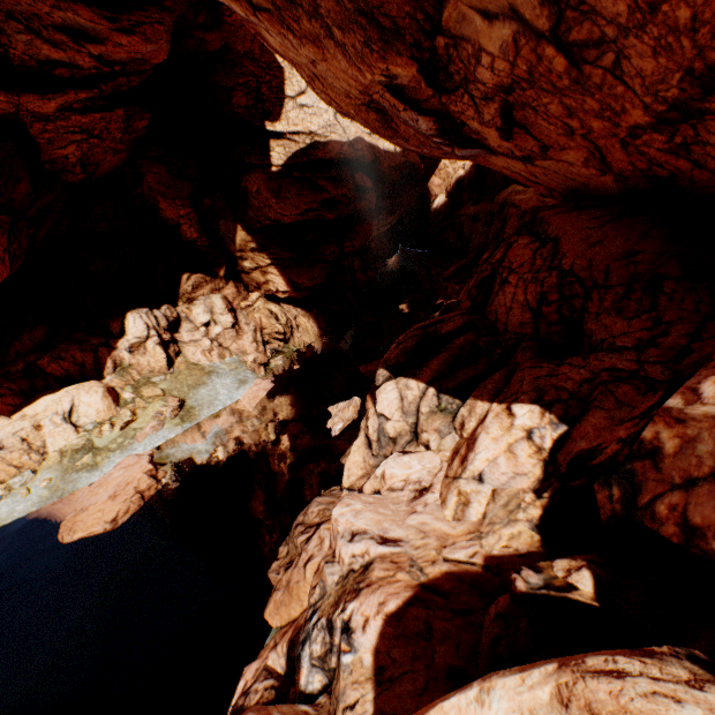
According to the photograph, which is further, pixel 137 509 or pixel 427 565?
pixel 137 509

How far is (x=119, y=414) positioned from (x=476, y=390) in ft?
71.8

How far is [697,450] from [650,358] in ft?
11.6

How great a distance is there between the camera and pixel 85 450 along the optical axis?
20.9 meters

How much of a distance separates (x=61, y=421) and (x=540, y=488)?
992 inches

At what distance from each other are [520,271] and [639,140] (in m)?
3.86

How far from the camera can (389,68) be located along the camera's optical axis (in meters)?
9.71

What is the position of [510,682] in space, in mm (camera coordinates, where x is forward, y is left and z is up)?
(2571, -1068, -2273)

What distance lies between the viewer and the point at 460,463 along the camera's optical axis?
28.2 feet

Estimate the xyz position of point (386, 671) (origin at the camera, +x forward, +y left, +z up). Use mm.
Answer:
(4851, -386, -4148)

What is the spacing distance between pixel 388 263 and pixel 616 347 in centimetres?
5046

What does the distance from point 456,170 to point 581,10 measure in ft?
180

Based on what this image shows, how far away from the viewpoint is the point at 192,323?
89.9 feet

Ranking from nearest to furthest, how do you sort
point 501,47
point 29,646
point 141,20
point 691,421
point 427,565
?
1. point 691,421
2. point 427,565
3. point 501,47
4. point 29,646
5. point 141,20

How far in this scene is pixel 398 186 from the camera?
35.1 meters

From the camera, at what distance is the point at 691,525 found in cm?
352

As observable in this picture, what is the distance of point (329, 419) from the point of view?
67.1ft

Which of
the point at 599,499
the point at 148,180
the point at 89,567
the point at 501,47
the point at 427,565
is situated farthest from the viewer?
the point at 148,180

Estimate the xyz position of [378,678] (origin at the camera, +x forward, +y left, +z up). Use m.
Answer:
(4.82, -0.28, -4.21)

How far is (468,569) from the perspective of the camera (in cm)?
622

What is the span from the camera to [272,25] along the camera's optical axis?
11366mm

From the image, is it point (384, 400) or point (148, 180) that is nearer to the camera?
point (384, 400)
